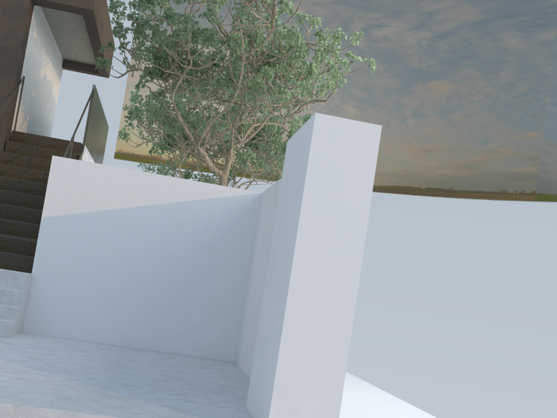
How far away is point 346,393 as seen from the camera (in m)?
12.5

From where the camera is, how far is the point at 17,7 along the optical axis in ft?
33.7

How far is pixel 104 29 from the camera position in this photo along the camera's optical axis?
12.1m

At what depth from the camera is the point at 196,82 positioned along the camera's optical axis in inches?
432

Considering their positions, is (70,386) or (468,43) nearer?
(70,386)

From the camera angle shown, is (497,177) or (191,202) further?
(497,177)

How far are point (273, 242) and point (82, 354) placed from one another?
2.76 meters

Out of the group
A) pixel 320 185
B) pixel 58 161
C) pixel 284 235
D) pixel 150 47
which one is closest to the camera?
pixel 320 185

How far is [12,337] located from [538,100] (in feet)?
56.0

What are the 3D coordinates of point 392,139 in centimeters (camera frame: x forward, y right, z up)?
(2152, 373, 224)

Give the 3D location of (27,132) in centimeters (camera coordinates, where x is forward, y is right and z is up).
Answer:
(1148, -450, 137)

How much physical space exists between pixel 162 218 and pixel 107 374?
2901 mm

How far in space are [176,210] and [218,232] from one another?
617 millimetres

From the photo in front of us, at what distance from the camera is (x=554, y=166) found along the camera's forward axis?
1892cm

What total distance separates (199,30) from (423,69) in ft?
44.1

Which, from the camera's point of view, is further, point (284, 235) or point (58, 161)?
point (58, 161)

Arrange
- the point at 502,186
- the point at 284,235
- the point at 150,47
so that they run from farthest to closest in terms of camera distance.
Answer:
the point at 502,186 → the point at 150,47 → the point at 284,235

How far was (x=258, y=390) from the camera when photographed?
4813 mm

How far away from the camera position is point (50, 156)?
33.3 feet

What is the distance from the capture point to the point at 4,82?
10.1 metres

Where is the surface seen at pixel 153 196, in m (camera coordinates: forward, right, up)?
(8.27, -1.61, 0.16)

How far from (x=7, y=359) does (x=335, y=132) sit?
11.7 feet

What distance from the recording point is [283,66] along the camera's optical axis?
10860 millimetres
